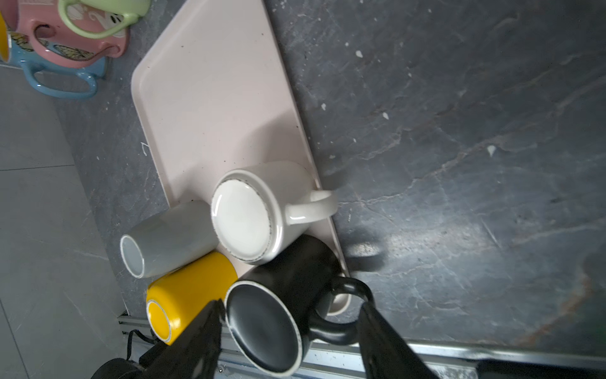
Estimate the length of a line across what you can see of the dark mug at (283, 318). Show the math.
Actual span ≈ 11.3 cm
Edges: (240, 348), (345, 277)
Span in pixels = √((345 - 240)² + (348 - 277)²) = 127 px
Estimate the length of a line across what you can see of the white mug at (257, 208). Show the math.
Actual span ≈ 10.4 cm
Edges: (218, 238), (307, 173)
Span in pixels = √((307 - 218)² + (238 - 173)²) = 110 px
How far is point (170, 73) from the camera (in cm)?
31.1
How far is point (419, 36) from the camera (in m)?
0.167
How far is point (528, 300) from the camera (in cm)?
16.4
